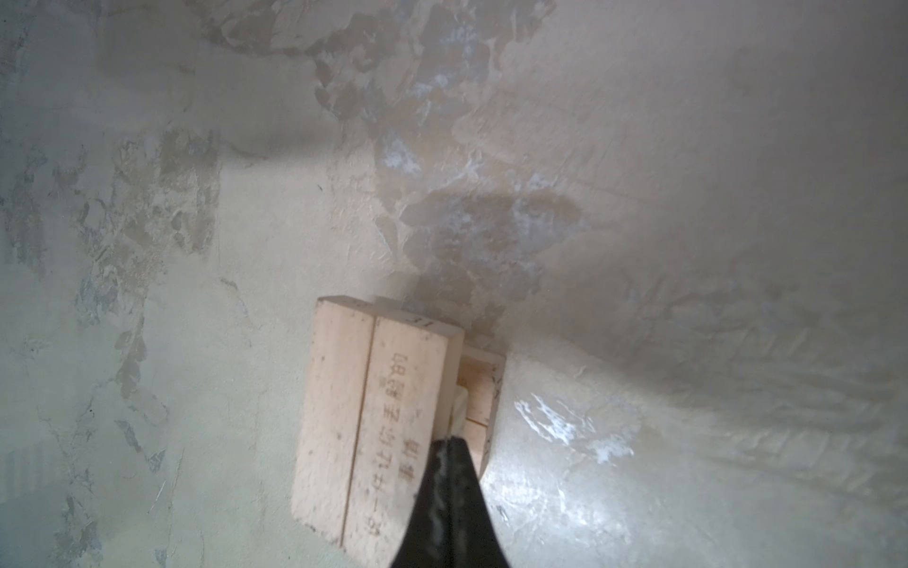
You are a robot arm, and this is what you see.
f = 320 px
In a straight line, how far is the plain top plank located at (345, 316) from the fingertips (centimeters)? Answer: 5.1 centimeters.
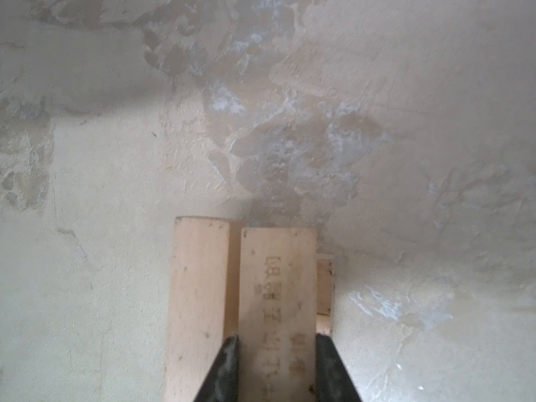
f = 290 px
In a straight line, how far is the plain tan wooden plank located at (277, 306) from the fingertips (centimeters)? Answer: 1.7 centimeters.
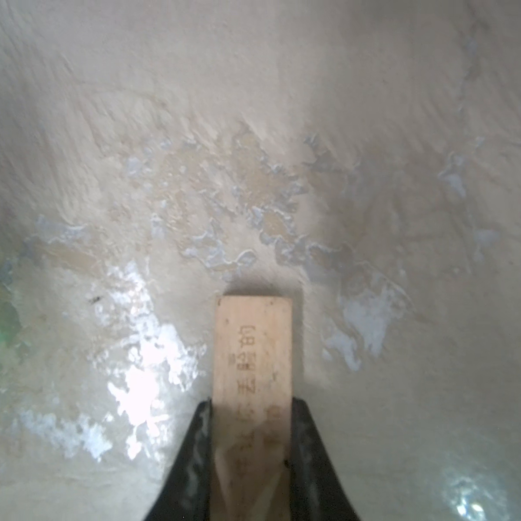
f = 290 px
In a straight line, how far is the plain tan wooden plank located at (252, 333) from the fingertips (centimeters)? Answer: 2.7 centimeters.
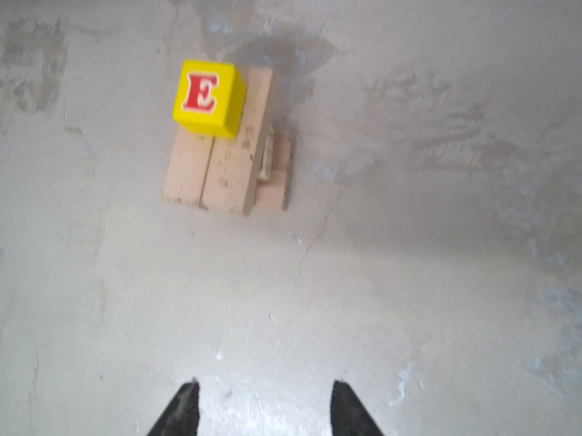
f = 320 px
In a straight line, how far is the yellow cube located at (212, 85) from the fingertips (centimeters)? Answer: 13.1 centimeters.
